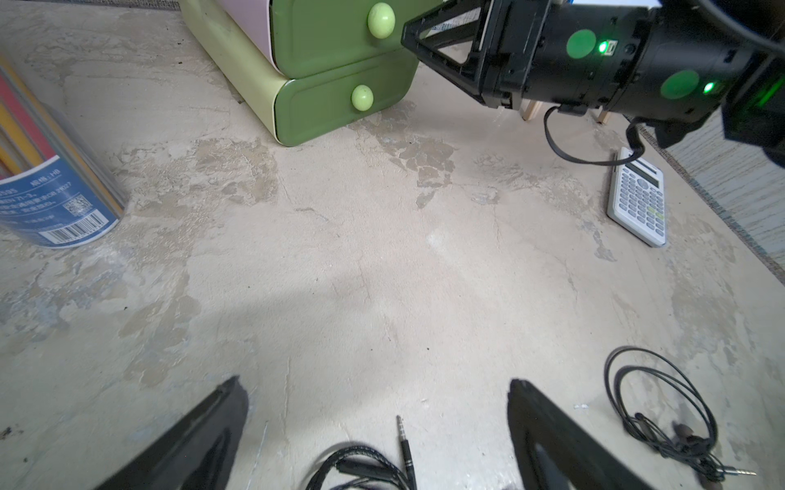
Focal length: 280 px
Q1. Operator question: how far should I jog the arm left/right and up/down to center on the bottom drawer @ (301,108)? Report lengths in meters. Answer in JSON. Positive means right and up.
A1. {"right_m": -0.073, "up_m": 0.073}

Q2. What distance separates the bottom drawer @ (301,108) from the camera? Report lengths in meters. Answer in JSON.
A2. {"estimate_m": 0.255}

Q3. Should you shift left or right to be lined up with the green drawer @ (323,38)? Answer in JSON.
A3. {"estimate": "left"}

Q4. fingertips to the green drawer @ (323,38), forward component along the tool axis only? Report lengths in meters. Answer in JSON.
A4. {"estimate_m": 0.190}

